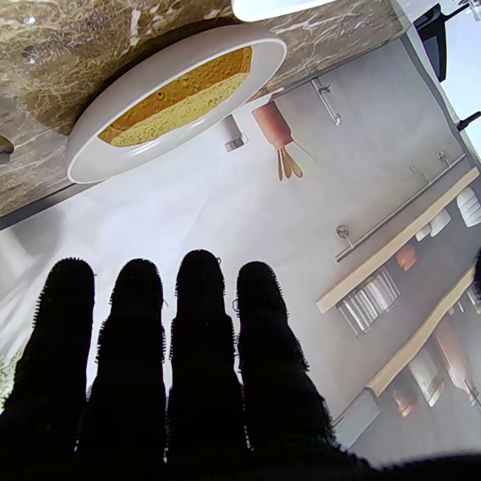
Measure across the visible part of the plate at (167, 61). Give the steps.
Actual span ≈ 19.9 cm
Edges: (69, 158), (275, 34)
Span in the image = √((275 − 69)² + (158 − 34)²) = 240 px
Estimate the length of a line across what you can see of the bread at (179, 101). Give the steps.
Actual span ≈ 15.6 cm
Edges: (112, 144), (250, 58)
Span in the image = √((250 − 112)² + (144 − 58)²) = 163 px
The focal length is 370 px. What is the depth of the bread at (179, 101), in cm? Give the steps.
Depth = focal length × actual span / span in the image = 370 × 15.6 / 163 = 35.4 cm
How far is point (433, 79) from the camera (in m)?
1.115
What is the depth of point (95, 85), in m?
0.293
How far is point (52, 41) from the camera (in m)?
0.213
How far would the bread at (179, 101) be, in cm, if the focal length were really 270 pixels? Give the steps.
Depth = focal length × actual span / span in the image = 270 × 15.6 / 163 = 25.8 cm
